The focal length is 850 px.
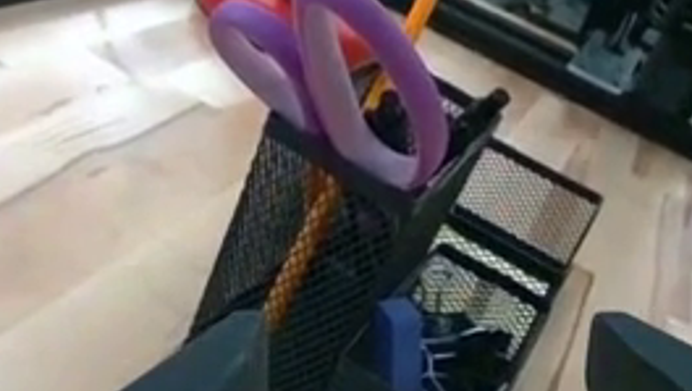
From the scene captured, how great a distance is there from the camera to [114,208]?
396mm

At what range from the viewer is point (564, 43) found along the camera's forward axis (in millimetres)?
925

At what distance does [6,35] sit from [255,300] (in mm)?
291

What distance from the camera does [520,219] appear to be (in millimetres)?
418

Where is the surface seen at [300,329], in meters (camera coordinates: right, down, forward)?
(-0.016, 0.046, 0.293)

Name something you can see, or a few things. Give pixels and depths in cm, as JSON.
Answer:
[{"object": "organizer", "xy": [402, 324], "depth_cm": 30.8}]

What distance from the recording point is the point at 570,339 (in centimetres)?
43.3

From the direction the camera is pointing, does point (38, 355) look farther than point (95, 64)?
No

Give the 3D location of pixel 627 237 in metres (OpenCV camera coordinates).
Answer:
(0.200, 0.030, 0.601)

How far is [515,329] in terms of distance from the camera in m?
0.406

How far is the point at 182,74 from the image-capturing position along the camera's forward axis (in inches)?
20.66

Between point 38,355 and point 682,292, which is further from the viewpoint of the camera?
point 682,292

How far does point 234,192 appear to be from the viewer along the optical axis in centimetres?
43.7

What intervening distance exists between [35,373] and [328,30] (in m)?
0.173

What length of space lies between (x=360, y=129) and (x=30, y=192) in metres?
0.206

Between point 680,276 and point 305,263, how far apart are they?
0.382 m

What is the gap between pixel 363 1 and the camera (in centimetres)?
21.0

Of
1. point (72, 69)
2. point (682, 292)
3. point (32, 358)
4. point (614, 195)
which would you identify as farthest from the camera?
point (614, 195)
